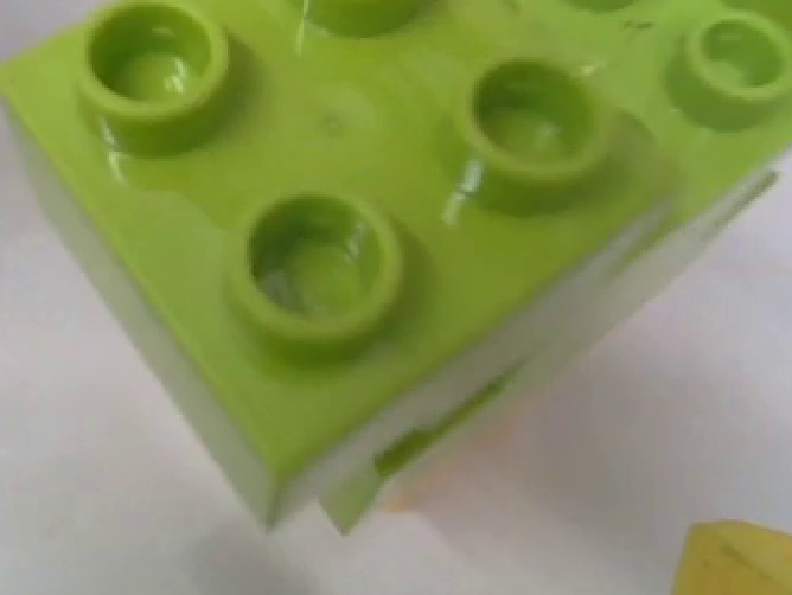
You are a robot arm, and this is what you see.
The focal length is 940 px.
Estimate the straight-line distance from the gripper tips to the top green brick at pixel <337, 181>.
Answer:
0.051 metres
